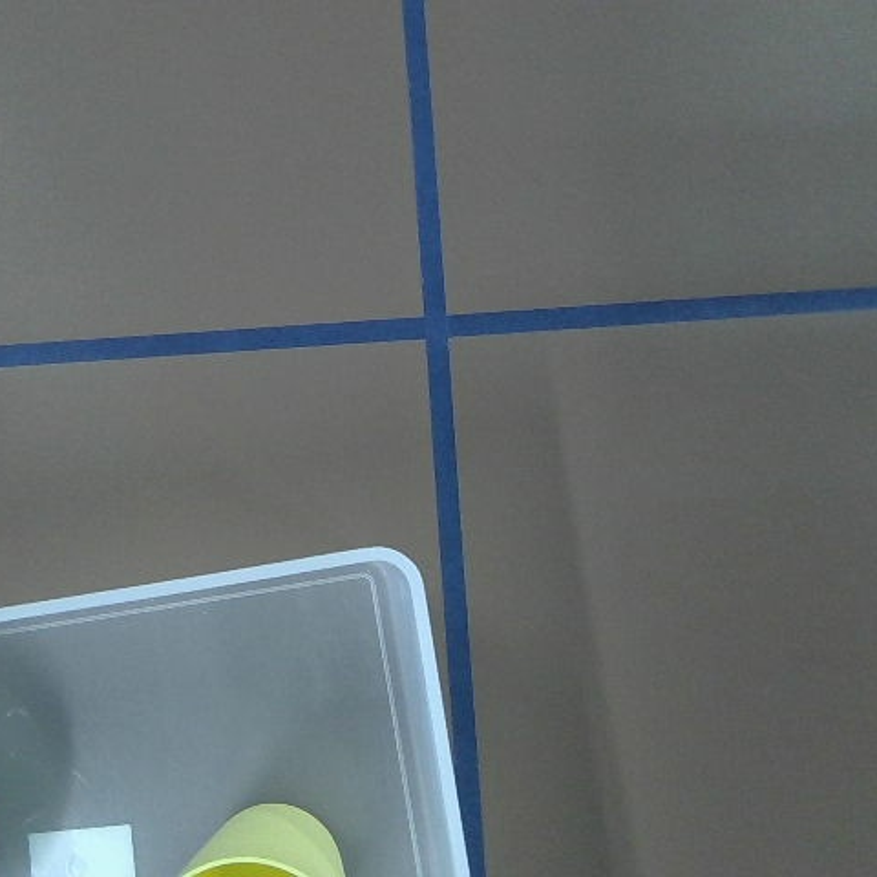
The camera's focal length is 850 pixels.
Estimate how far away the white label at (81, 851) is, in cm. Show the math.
Actual size ~ 4.4 cm
Opposite edges: (30, 851), (132, 851)
Size in pixels = 132 - 30 = 102 px
Depth = focal length * actual size / size in pixels = 850 * 4.4 / 102 = 36.7 cm
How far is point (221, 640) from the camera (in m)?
0.366
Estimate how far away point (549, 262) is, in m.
0.372
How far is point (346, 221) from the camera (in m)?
0.376
